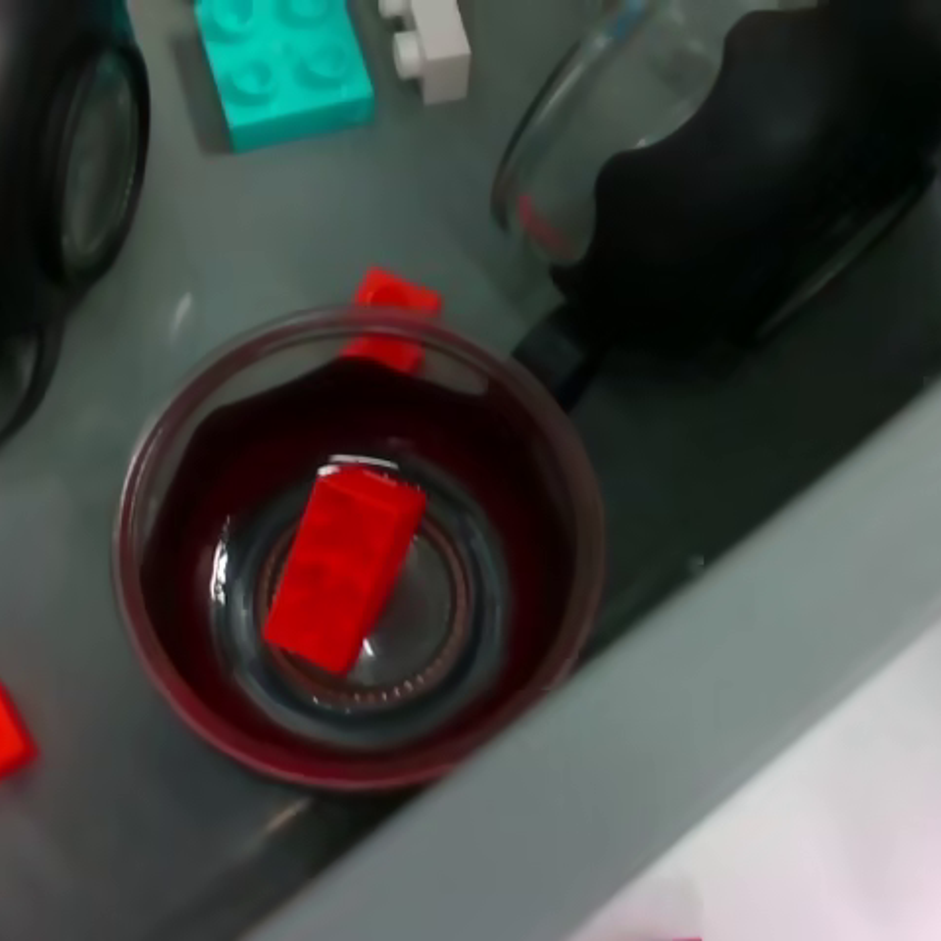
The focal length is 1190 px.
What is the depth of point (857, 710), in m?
0.228
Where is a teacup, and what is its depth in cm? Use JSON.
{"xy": [359, 559], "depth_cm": 20.9}
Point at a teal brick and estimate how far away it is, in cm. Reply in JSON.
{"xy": [287, 71], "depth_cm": 24.9}
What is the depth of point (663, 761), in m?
0.070
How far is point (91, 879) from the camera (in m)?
0.211
